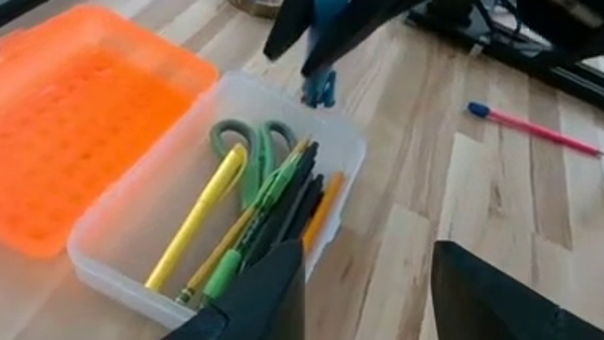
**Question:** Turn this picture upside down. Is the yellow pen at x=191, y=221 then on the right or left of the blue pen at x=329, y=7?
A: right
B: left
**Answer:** A

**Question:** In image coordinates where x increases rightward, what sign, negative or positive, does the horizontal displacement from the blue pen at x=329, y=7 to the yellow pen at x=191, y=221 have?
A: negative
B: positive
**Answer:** A

